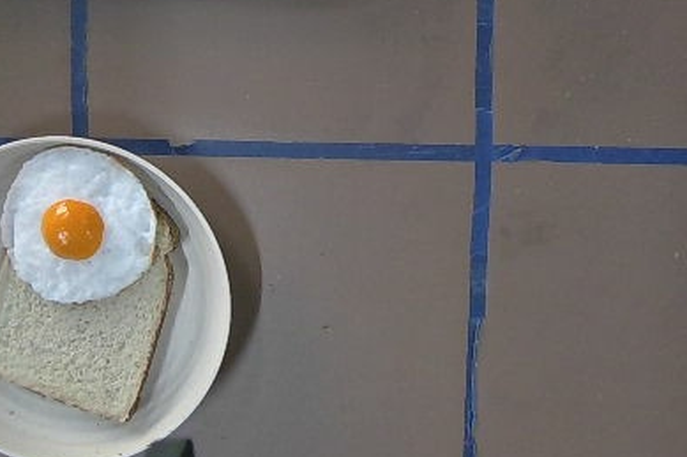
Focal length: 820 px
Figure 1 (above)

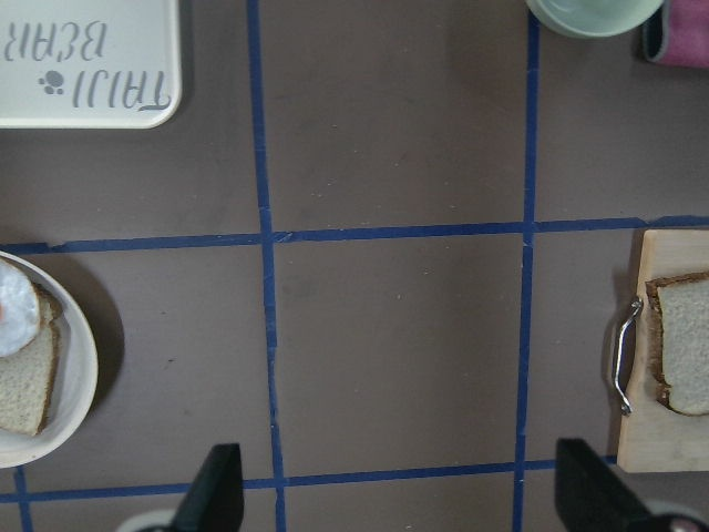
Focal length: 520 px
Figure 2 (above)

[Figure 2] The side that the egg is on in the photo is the left.
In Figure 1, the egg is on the left.
